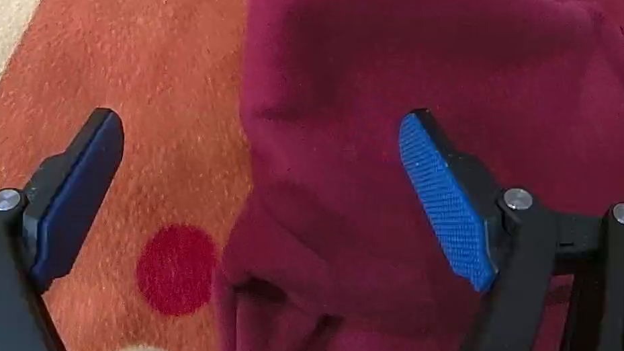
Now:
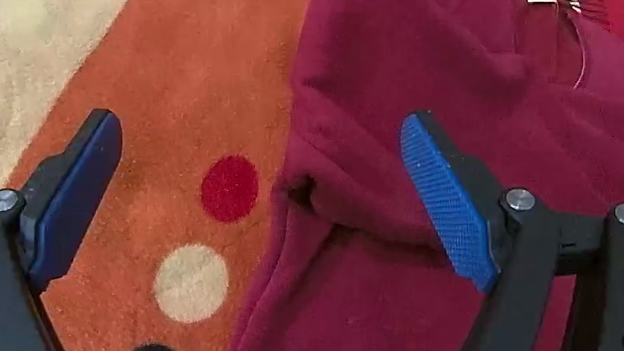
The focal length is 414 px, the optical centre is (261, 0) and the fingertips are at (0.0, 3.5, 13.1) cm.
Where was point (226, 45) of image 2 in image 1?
[150, 69]
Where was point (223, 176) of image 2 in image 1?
[166, 255]
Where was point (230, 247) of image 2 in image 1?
[188, 346]
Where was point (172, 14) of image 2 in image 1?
[78, 40]
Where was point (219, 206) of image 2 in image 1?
[166, 295]
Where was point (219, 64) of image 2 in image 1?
[144, 97]
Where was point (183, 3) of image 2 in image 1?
[92, 22]
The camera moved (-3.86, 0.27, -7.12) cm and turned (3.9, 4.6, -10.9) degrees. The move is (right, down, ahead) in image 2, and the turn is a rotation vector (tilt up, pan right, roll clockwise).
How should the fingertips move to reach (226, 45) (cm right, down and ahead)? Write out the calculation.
Same point in image 1: (150, 69)
Lens distortion: small
Without the rotation = (150, 69) rotated by (-3.9, -4.6, 10.9) degrees = (98, 74)
Disparity in x = 98 − 226 = -128 px
Pixels from centre = 98 − 261 = -163 px
Depth = (focal length × move right − pixels from centre × move ahead) / disparity = (414 × (-3.86) − (-163) × (-7.12)) / (-128) = (-1598.04 − 1160.56) / (-128) = -2758.6 / (-128) = 21.6 cm
Right of the camera = (x − centre x) × depth / focal length = (226 − 261) × 21.6 / 414 = -1.8 cm
Down from the camera = (y − centre y) × depth / focal length = (45 − 0) × 21.6 / 414 = 2.3 cm
From the fingertips = (right, down, depth) − fingertips = (-1.8, 2.3, 21.6) − (0.0, 3.5, 13.1) = (-1.8, -1.2, 8.5) cm
Is that point where the fingertips would close? no
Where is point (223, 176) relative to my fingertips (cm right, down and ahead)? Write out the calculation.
Same point in image 1: (166, 255)
Lens distortion: too large to triangulate
Depth ≈ 17.7 cm
Right of the camera ≈ -1.8 cm
Down from the camera ≈ 8.1 cm
From the fingertips = (right, down, depth) − fingertips = (-1.8, 8.1, 17.7) − (0.0, 3.5, 13.1) = (-1.8, 4.6, 4.6) cm
Is that point where the fingertips would close? no
